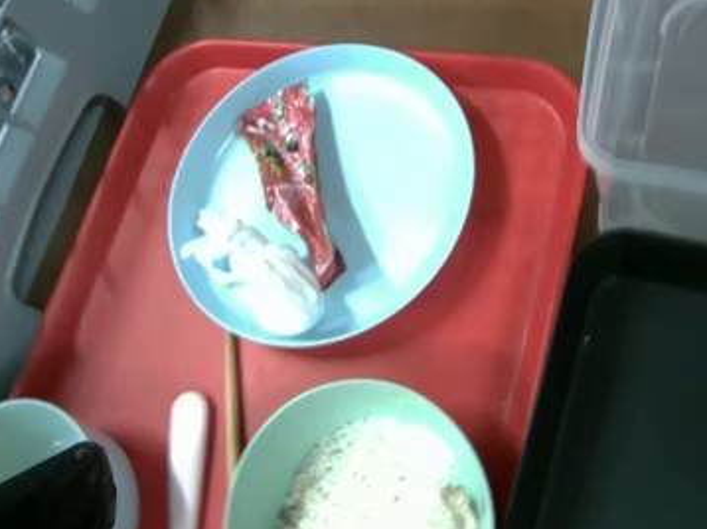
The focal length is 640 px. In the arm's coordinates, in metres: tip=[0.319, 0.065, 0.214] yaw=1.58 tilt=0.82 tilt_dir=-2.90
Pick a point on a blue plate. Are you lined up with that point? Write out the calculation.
Blue plate: at (393, 133)
Going straight down, the gripper lands at: (526, 481)
Offset right in the image ≈ -0.070 m
Offset up in the image ≈ 0.191 m
Image right, in the arm's axes = (cos(yaw), sin(yaw)) = (cos(1.58), sin(1.58)) = (-0.009, 1.000)
Image up, in the arm's axes = (-sin(yaw), cos(yaw)) = (-1.000, -0.009)
Move = offset right × image right + offset up × image up = -0.070 × (-0.009, 1.000) + 0.191 × (-1.000, -0.009) = (-0.190, -0.072) m
Target = tip + move = (0.319, 0.065) + (-0.190, -0.072) = (0.129, -0.007) m
Distance to move = √((-0.190)² + (-0.072)²) = 0.203 m
Lined up (within 0.02 m)? 0.203 ≥ 0.02, so no
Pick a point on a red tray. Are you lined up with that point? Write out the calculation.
Red tray: at (125, 352)
Going straight down, the gripper lands at: (526, 481)
Offset right in the image ≈ -0.235 m
Offset up in the image ≈ 0.069 m
Image right, in the arm's axes = (cos(yaw), sin(yaw)) = (cos(1.58), sin(1.58)) = (-0.009, 1.000)
Image up, in the arm's axes = (-sin(yaw), cos(yaw)) = (-1.000, -0.009)
Move = offset right × image right + offset up × image up = -0.235 × (-0.009, 1.000) + 0.069 × (-1.000, -0.009) = (-0.067, -0.236) m
Target = tip + move = (0.319, 0.065) + (-0.067, -0.236) = (0.252, -0.171) m
Distance to move = √((-0.067)² + (-0.236)²) = 0.245 m
Lined up (within 0.02 m)? 0.245 ≥ 0.02, so no
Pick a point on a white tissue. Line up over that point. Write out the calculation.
White tissue: at (271, 273)
Going straight down, the gripper lands at: (526, 481)
Offset right in the image ≈ -0.135 m
Offset up in the image ≈ 0.106 m
Image right, in the arm's axes = (cos(yaw), sin(yaw)) = (cos(1.58), sin(1.58)) = (-0.009, 1.000)
Image up, in the arm's axes = (-sin(yaw), cos(yaw)) = (-1.000, -0.009)
Move = offset right × image right + offset up × image up = -0.135 × (-0.009, 1.000) + 0.106 × (-1.000, -0.009) = (-0.105, -0.136) m
Target = tip + move = (0.319, 0.065) + (-0.105, -0.136) = (0.214, -0.071) m
Distance to move = √((-0.105)² + (-0.136)²) = 0.172 m
Lined up before the move (within 0.02 m)? 0.172 ≥ 0.02, so no
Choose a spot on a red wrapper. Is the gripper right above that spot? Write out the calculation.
Red wrapper: at (279, 123)
Going straight down, the gripper lands at: (526, 481)
Offset right in the image ≈ -0.142 m
Offset up in the image ≈ 0.204 m
Image right, in the arm's axes = (cos(yaw), sin(yaw)) = (cos(1.58), sin(1.58)) = (-0.009, 1.000)
Image up, in the arm's axes = (-sin(yaw), cos(yaw)) = (-1.000, -0.009)
Move = offset right × image right + offset up × image up = -0.142 × (-0.009, 1.000) + 0.204 × (-1.000, -0.009) = (-0.203, -0.144) m
Target = tip + move = (0.319, 0.065) + (-0.203, -0.144) = (0.116, -0.079) m
Distance to move = √((-0.203)² + (-0.144)²) = 0.249 m
Lined up (within 0.02 m)? 0.249 ≥ 0.02, so no
